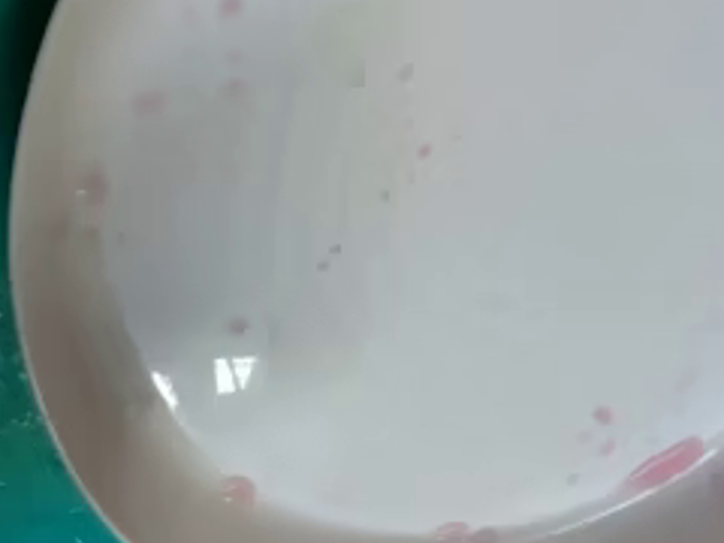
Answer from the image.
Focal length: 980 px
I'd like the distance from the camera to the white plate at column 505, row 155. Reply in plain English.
The camera sees the white plate at column 505, row 155 at a depth of 173 millimetres.
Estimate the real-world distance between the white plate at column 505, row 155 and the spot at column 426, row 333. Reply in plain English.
The distance separating the white plate at column 505, row 155 and the spot at column 426, row 333 is roughly 35 millimetres.
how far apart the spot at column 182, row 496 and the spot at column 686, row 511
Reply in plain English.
Measured in 3D, the distance from the spot at column 182, row 496 to the spot at column 686, row 511 is 109 millimetres.
